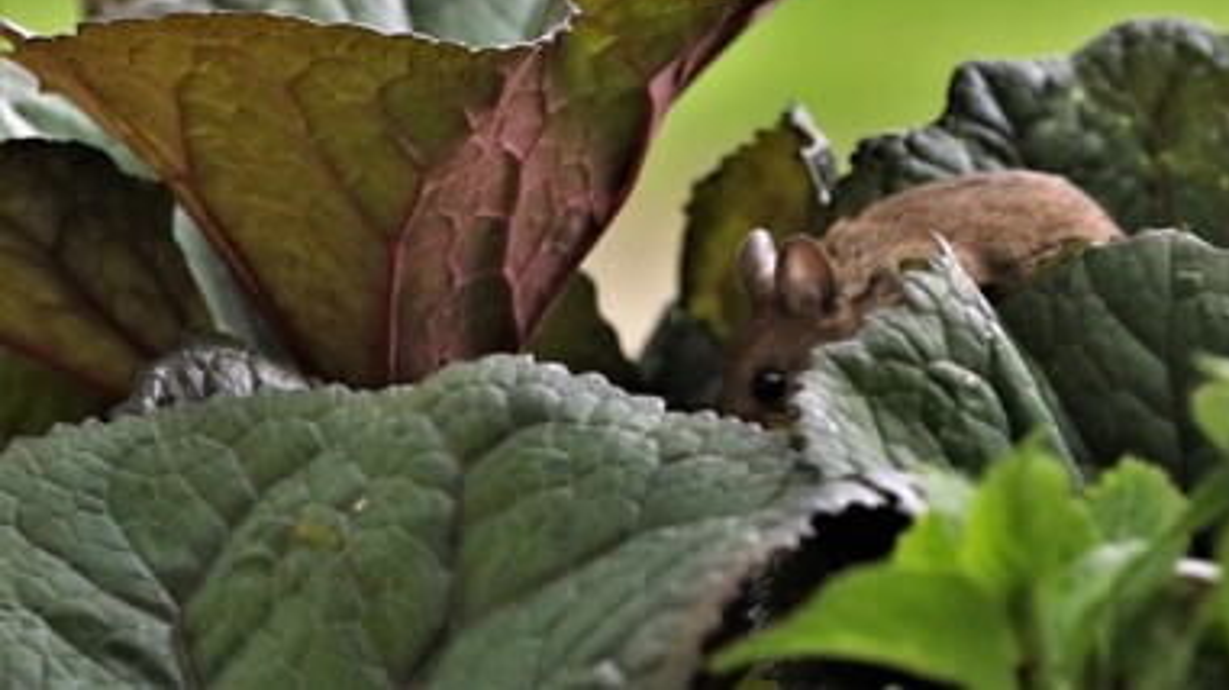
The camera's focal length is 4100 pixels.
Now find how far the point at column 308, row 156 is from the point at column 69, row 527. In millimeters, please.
97
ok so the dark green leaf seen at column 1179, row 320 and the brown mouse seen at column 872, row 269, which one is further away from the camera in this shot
brown mouse
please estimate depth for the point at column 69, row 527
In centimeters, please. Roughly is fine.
64
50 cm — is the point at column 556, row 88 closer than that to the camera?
Nope.
